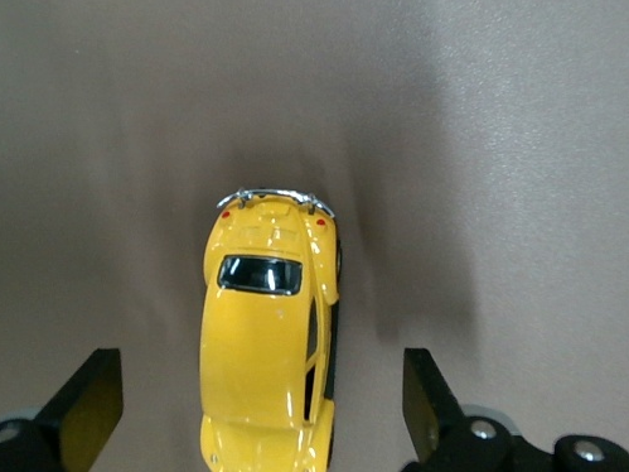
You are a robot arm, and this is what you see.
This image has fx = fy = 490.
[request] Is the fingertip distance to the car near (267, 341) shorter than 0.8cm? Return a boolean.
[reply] false
